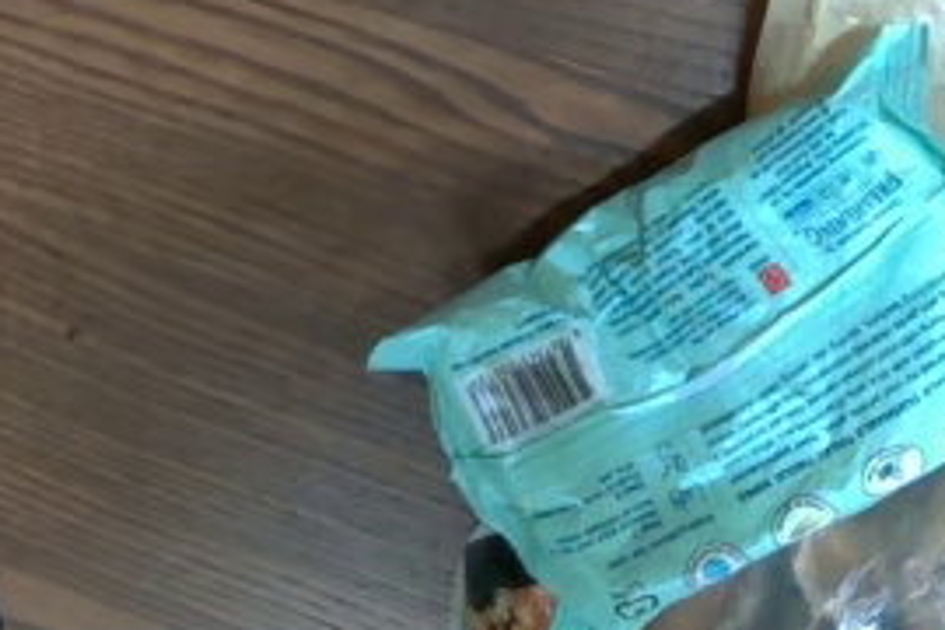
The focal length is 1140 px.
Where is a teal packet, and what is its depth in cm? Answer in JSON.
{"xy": [796, 320], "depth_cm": 21.4}
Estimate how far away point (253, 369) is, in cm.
27.3
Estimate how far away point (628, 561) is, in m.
0.222
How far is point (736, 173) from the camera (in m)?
0.216
